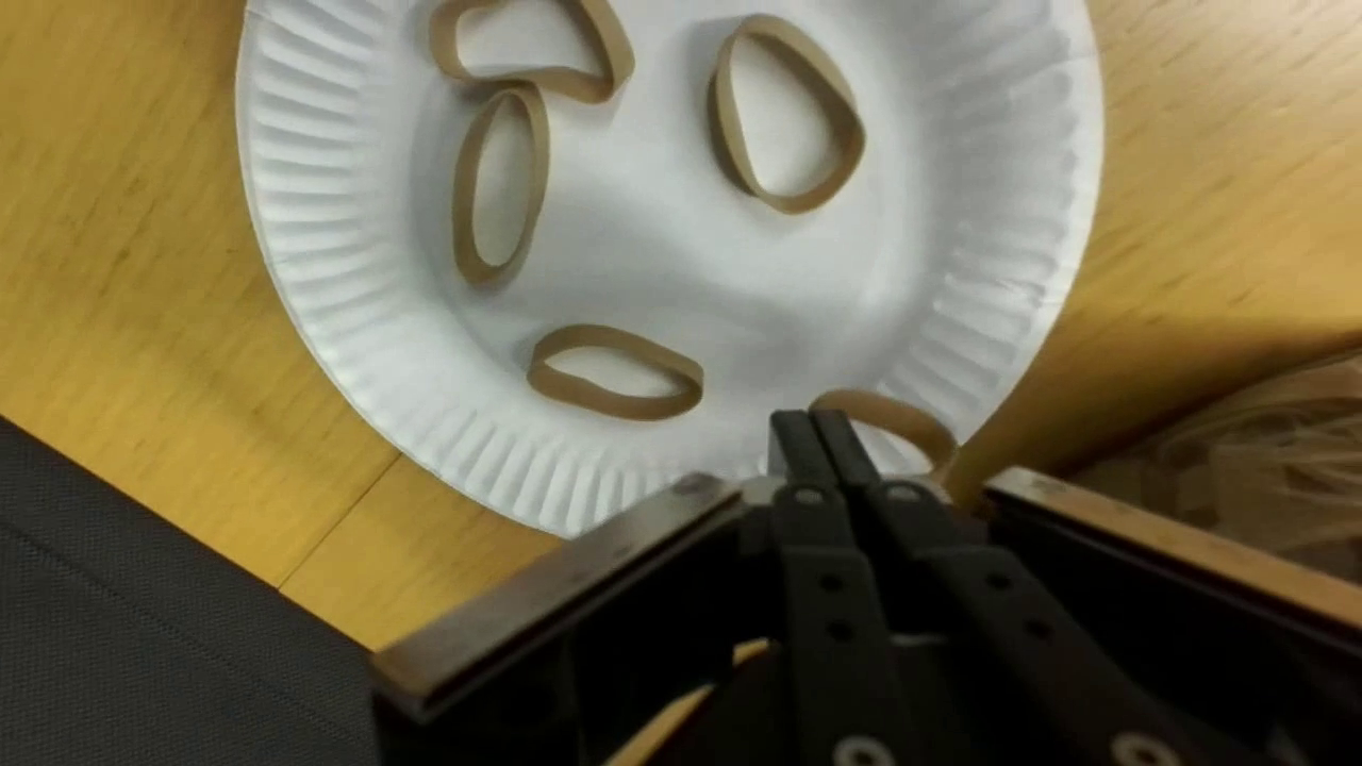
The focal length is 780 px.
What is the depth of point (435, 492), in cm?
28.6
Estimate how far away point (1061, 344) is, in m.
0.221
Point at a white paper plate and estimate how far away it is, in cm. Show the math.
Location: (319, 170)
Opposite edges: (268, 268), (1078, 268)
Apparent span = 1078 − 268 = 810 px
Physical span ≈ 22.2 cm
Distance from the camera = focal length × physical span ÷ apparent span = 780 × 22.2 ÷ 810 = 21.4 cm
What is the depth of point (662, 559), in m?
0.106
